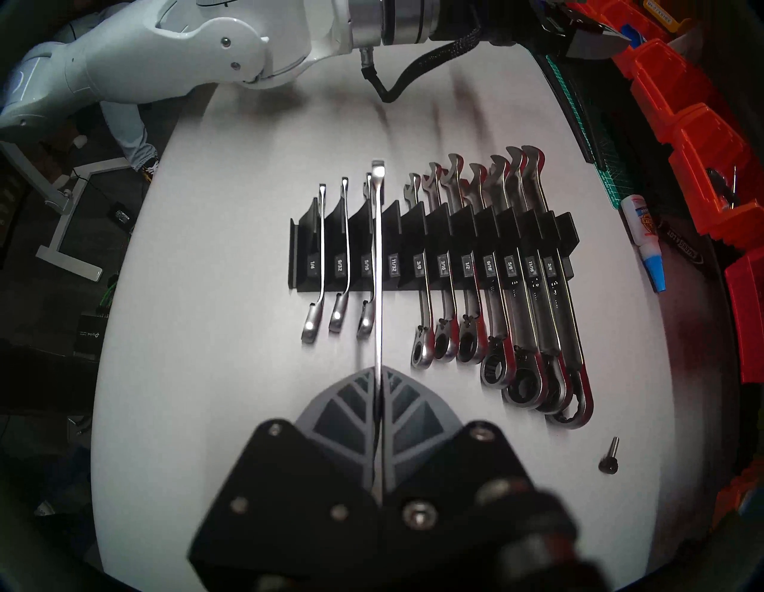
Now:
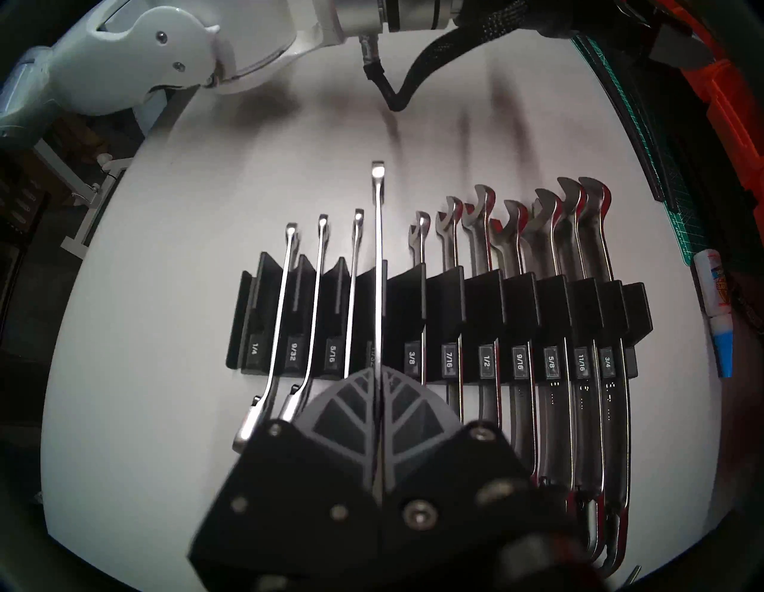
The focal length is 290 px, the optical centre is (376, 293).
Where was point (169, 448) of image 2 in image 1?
[241, 354]
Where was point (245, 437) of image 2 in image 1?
[310, 328]
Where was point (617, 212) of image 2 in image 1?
[555, 171]
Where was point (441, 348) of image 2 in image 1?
[437, 258]
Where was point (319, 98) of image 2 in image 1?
[323, 94]
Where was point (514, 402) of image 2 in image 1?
[488, 298]
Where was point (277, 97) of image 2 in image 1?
[288, 93]
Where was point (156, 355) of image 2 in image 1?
[222, 287]
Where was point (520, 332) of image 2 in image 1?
[487, 246]
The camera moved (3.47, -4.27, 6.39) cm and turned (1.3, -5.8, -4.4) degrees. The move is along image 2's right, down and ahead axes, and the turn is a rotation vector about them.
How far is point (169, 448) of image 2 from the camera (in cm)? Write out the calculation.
In image 1: (241, 354)
Lens distortion: too large to triangulate
Depth by eye ≈ 13.5 cm
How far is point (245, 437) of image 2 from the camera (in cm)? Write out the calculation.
In image 1: (310, 328)
Lens distortion: too large to triangulate
Depth by eye ≈ 12.6 cm
